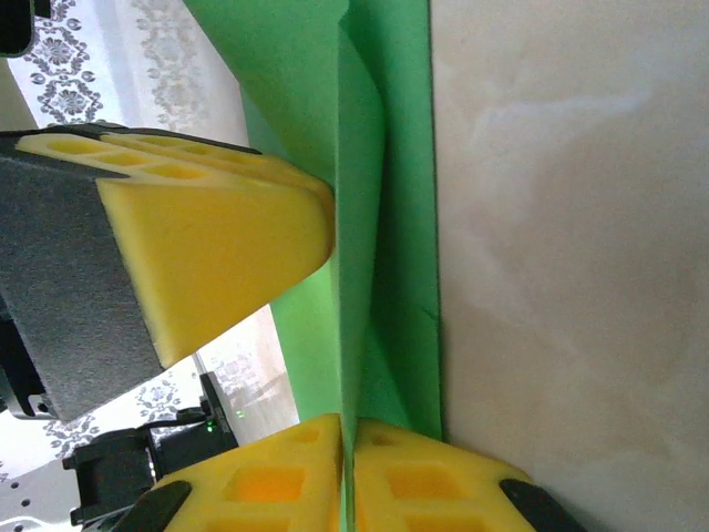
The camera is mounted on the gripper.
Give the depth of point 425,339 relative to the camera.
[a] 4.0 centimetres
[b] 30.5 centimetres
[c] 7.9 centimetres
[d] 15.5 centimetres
[c]
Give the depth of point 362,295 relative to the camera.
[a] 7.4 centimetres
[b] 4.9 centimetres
[a]
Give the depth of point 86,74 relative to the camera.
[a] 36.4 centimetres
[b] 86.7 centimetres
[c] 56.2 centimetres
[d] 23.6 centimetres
[c]
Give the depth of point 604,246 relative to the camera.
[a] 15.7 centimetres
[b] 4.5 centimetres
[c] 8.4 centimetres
[b]
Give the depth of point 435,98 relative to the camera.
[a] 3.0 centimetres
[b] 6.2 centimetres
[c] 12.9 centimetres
[b]
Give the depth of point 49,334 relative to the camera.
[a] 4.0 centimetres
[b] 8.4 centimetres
[b]
